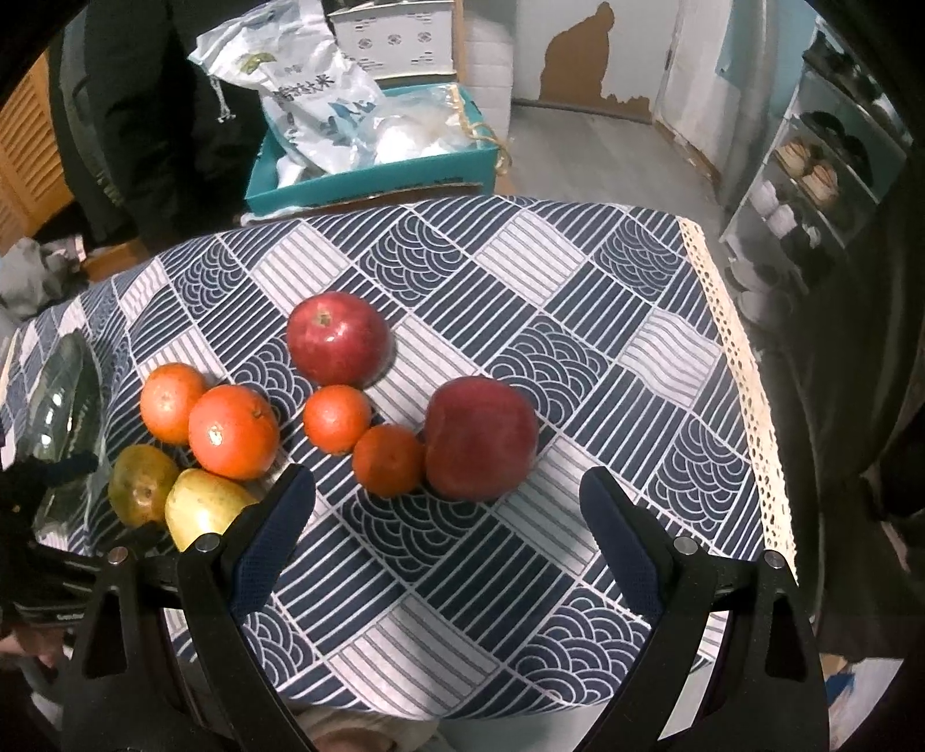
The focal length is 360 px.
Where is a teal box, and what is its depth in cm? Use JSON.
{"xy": [370, 172], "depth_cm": 39.5}
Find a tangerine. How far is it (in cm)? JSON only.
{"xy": [386, 460], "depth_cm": 19.9}
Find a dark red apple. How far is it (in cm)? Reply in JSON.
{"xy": [480, 436], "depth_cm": 17.6}
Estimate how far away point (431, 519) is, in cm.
21.4
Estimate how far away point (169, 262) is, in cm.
29.6
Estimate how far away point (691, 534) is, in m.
0.186
